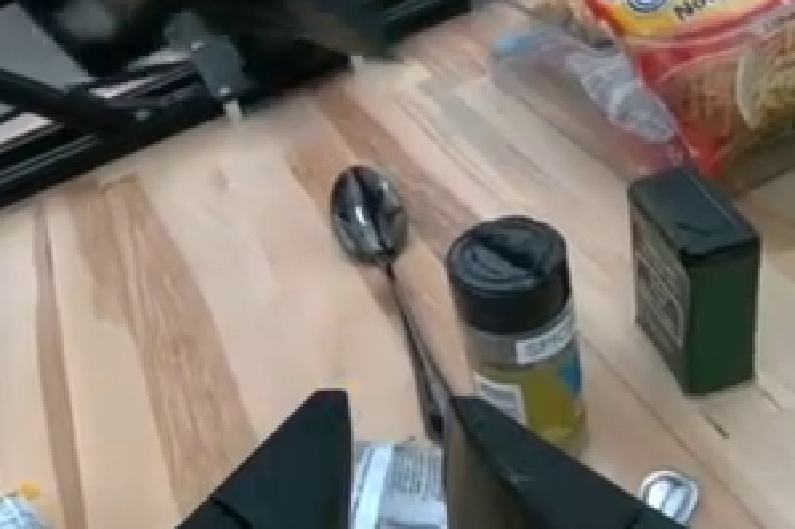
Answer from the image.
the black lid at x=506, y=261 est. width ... 4 centimetres
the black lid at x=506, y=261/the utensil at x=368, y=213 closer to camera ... the black lid
